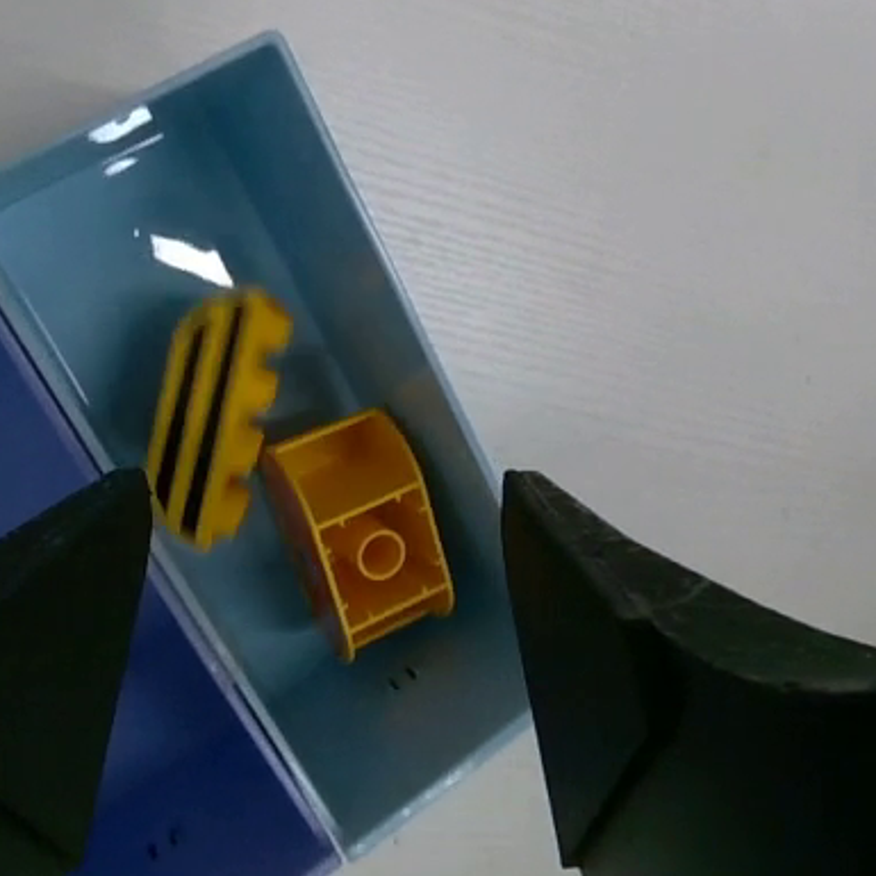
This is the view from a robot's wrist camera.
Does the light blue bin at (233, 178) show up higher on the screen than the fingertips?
Yes.

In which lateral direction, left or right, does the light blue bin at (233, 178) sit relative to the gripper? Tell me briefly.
Looks like left.

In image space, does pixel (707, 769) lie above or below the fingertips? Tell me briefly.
In the frame, pixel (707, 769) is below the fingertips.

